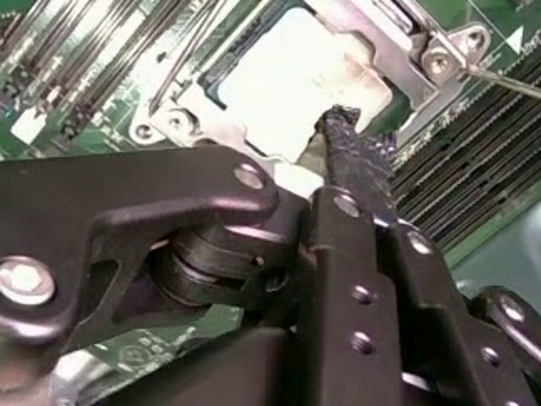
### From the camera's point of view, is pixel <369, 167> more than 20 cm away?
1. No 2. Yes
1

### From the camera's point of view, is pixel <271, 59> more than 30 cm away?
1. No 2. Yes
1

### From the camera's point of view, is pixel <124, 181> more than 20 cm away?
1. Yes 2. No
2

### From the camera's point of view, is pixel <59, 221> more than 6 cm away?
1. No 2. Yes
2

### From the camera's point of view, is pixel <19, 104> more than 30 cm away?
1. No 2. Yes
1

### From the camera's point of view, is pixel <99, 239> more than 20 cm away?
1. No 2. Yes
1

